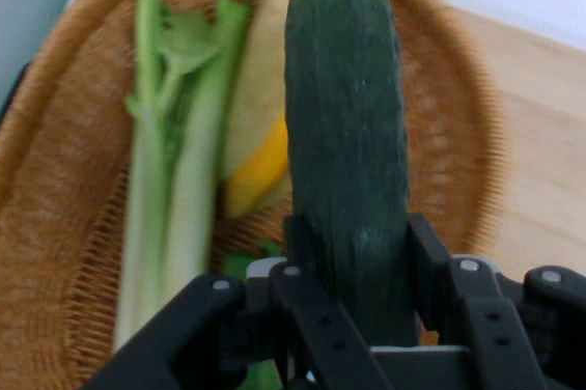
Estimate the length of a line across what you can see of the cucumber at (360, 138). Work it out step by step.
True size ≈ 3.1 cm
Edges: (289, 143), (404, 136)
Size in the image = √((404 − 289)² + (143 − 136)²) = 115 px
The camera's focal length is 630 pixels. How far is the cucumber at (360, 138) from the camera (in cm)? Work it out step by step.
Distance from the camera = focal length × true size / size in the image = 630 × 3.1 / 115 = 17.0 cm
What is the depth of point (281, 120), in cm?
34.8
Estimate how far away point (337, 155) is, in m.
0.164
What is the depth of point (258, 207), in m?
0.401
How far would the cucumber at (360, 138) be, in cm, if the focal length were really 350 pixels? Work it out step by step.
Distance from the camera = focal length × true size / size in the image = 350 × 3.1 / 115 = 9.4 cm
